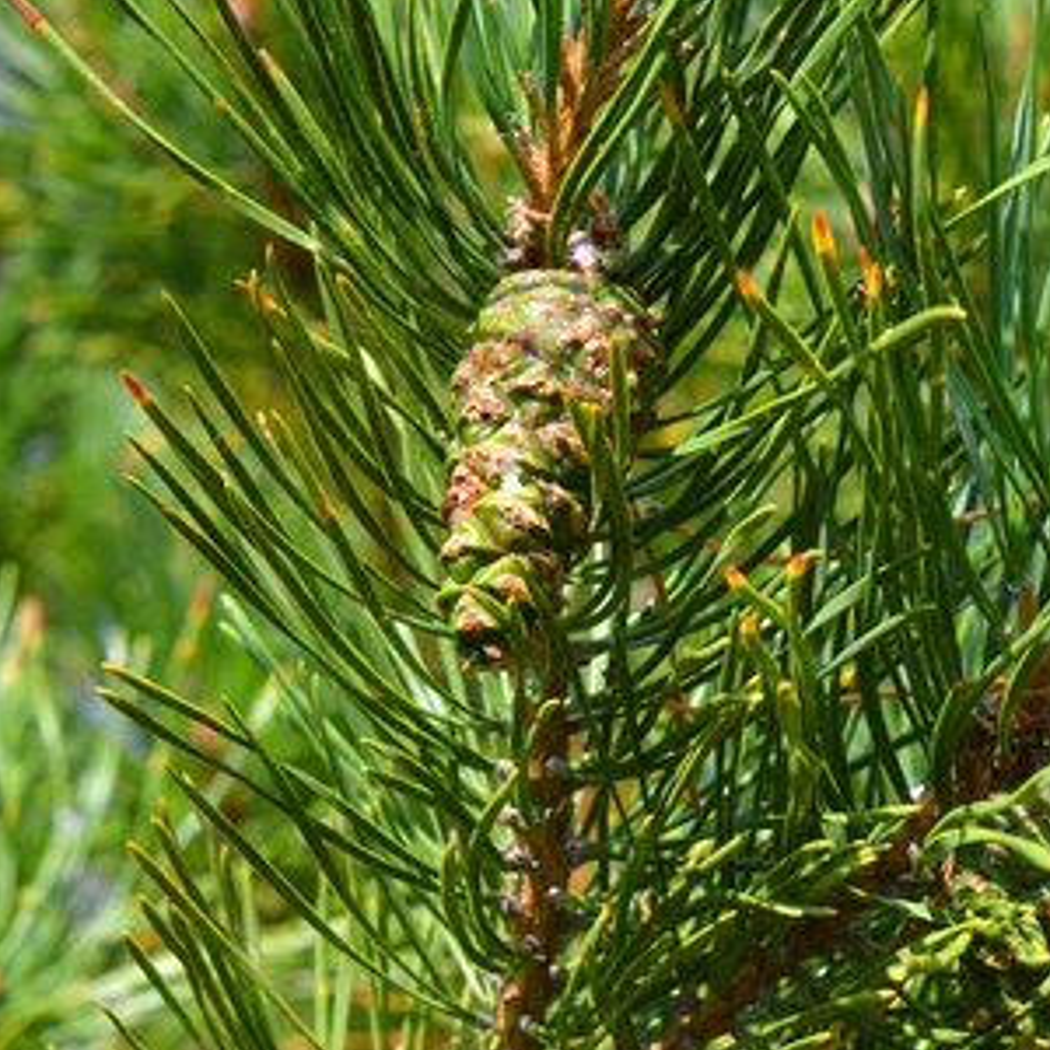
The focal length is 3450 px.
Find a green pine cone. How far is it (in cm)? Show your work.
Position in the image: (530, 446)
Opposite edges: (467, 666), (579, 274)
Span in the image = sqrt((579 - 467)**2 + (666 - 274)**2) = 408 px
Physical span ~ 4.8 cm
Distance = focal length * physical span / span in the image = 3450 * 4.8 / 408 = 40.6 cm
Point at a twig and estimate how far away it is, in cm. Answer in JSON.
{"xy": [540, 862], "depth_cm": 42.9}
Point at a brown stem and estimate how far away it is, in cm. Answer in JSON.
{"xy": [610, 50], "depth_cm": 42.4}
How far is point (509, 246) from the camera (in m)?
0.43
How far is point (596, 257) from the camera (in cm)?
42.2
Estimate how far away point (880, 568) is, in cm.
40.5
